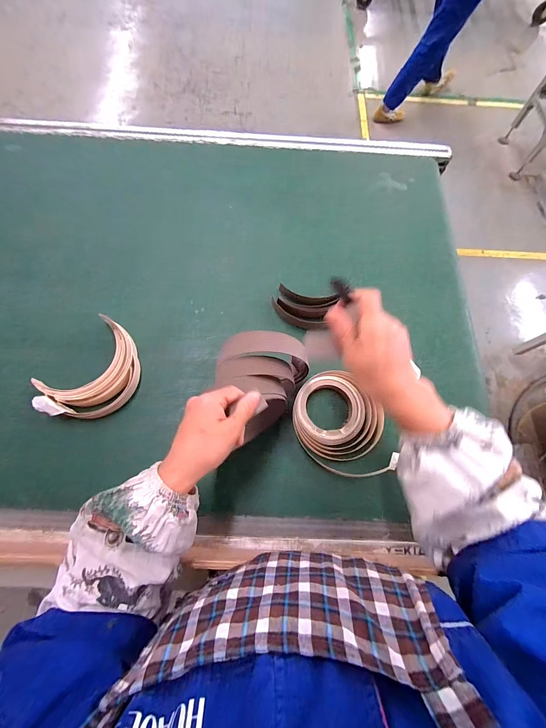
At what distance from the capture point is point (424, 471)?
0.284m

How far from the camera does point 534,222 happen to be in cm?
193.7

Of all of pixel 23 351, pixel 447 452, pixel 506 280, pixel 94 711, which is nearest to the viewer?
pixel 94 711

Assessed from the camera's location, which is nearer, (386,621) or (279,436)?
(386,621)

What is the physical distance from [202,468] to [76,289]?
0.479m

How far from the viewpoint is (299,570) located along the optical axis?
0.266 meters

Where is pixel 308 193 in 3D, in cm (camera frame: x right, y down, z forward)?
(8.0, -38.7, 66.5)

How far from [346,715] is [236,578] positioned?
12.6cm

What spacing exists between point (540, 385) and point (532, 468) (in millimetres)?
426

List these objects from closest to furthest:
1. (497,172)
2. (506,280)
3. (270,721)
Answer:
(270,721)
(506,280)
(497,172)

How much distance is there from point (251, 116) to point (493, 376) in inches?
94.56

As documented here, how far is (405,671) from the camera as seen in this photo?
7.35 inches

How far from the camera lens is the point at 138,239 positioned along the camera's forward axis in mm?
613

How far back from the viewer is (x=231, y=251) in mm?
605

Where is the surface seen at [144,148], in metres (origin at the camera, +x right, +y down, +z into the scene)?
(-0.302, -0.507, 0.688)

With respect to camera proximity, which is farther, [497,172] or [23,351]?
[497,172]

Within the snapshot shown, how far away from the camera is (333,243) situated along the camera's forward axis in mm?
612

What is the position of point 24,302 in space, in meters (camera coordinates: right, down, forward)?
(-0.465, -0.115, 0.548)

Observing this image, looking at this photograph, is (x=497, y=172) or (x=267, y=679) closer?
(x=267, y=679)

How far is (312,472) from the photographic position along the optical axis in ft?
1.494

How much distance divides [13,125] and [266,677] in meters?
1.112

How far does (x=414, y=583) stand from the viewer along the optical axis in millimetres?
247

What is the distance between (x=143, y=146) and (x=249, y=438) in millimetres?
721
